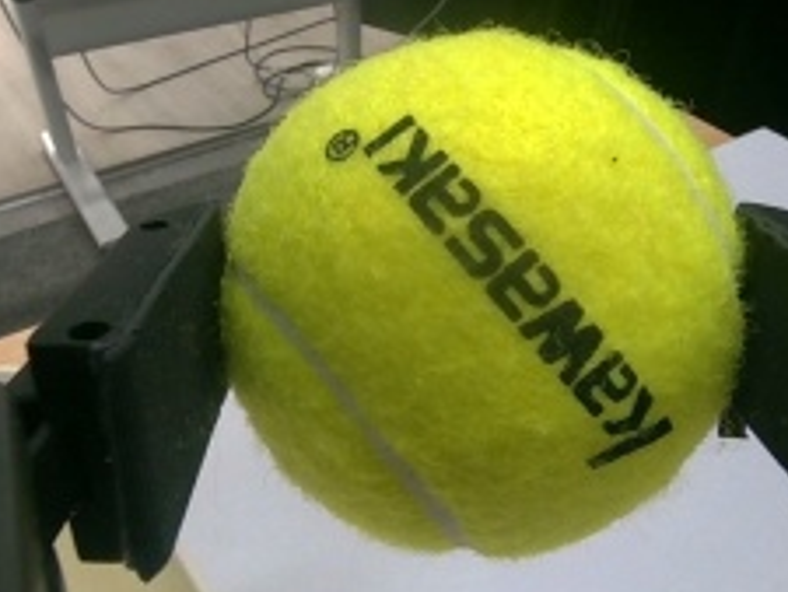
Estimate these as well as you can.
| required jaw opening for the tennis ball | 7 cm. |
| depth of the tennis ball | 9 cm. |
